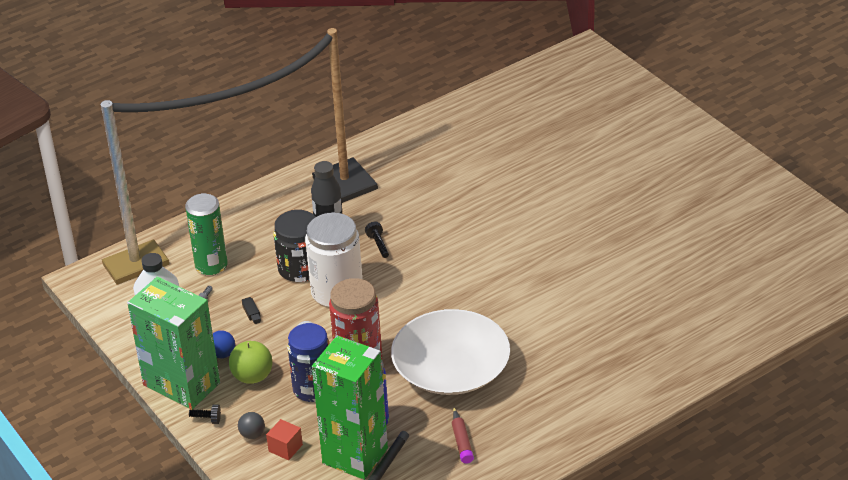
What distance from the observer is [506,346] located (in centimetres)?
286.6

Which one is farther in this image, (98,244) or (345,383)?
(98,244)

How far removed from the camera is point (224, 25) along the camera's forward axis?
15.627 ft

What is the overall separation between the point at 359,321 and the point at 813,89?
2.00 metres

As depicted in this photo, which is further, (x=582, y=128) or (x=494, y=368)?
(x=582, y=128)

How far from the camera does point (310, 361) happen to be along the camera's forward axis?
2.78 metres

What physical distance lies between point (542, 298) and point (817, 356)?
1012mm

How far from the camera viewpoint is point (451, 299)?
3.00 m

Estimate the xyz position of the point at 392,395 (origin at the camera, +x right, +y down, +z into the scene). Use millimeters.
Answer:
(-47, 232, 2850)

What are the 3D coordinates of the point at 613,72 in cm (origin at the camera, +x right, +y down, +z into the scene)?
(34.2, -30.2, 344.3)

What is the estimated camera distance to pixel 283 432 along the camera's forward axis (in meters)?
2.75

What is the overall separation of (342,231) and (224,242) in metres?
0.23

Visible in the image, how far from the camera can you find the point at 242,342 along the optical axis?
2.87 m

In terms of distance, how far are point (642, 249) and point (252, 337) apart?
643 millimetres

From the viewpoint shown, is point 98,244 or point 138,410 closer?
point 138,410

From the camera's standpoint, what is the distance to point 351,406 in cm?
263.2

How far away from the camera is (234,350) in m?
2.86

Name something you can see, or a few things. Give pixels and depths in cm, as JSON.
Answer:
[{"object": "box", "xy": [174, 342], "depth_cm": 276.0}, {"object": "bolt", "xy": [375, 234], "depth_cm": 310.0}]
